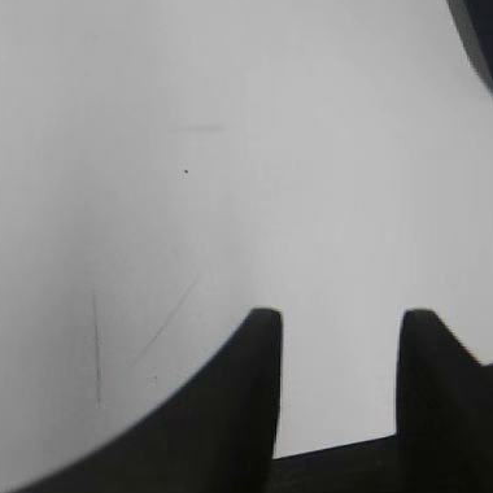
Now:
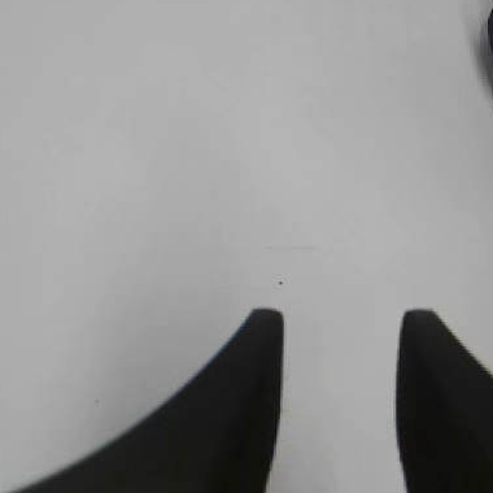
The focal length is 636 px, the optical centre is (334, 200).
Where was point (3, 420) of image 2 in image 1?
out of view
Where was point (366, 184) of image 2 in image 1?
[279, 48]
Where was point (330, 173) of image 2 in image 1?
[236, 34]
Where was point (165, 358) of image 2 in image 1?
[57, 269]
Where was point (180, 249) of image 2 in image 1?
[62, 138]
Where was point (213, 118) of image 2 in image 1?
out of view
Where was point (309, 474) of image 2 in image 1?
hidden
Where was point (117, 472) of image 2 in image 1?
on the gripper
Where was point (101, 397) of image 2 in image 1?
out of view
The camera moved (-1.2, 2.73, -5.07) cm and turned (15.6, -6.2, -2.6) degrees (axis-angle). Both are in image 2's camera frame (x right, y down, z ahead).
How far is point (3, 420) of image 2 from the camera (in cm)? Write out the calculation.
Match in image 1: out of view, so can't triangulate
Depth by eye: about 34.6 cm
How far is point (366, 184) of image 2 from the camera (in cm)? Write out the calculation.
Match in image 1: (279, 48)
Lens distortion: small
With the camera's turn undone = (279, 48) rotated by (-15.6, 6.2, 2.6) degrees = (352, 224)
Parallax in y = 224 - 184 = 40 px
Pixels from centre = 224 - 200 = 24 px
Depth = (focal length * move down - pixels from centre * move ahead) / parallax = (636 * 2.73 - 24 * (-5.07)) / 40 = (1736.28 - (-121.68)) / 40 = 1857.96 / 40 = 46.4 cm
